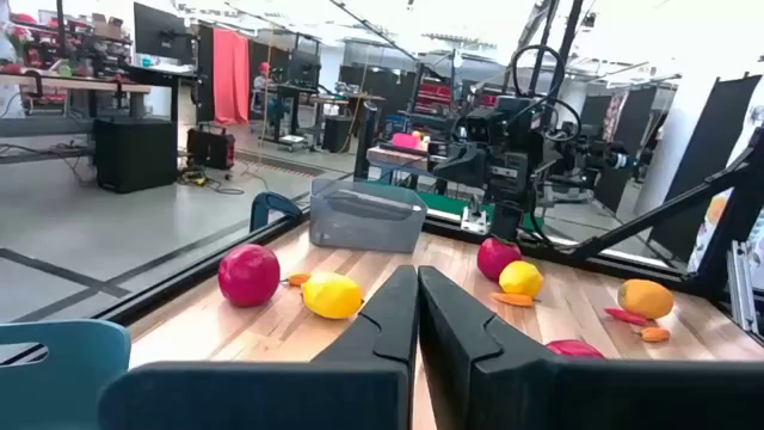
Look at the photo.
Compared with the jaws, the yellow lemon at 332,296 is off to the left.
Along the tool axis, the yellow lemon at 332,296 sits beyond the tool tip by 26.6 centimetres.
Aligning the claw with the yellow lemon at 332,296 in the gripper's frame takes 6.7 centimetres to the left and 16.6 centimetres down.
